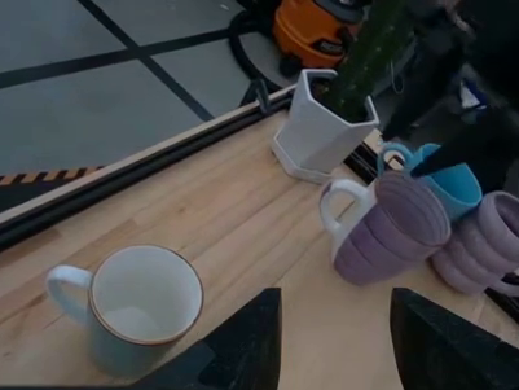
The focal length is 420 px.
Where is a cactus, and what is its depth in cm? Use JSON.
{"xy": [382, 39], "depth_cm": 57.0}
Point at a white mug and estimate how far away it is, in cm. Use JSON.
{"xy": [140, 310], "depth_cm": 34.7}
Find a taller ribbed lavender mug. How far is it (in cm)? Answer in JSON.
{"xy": [391, 231], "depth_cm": 35.9}
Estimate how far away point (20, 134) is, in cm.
153.3
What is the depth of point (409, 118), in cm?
33.2
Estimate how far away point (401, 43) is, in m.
0.578
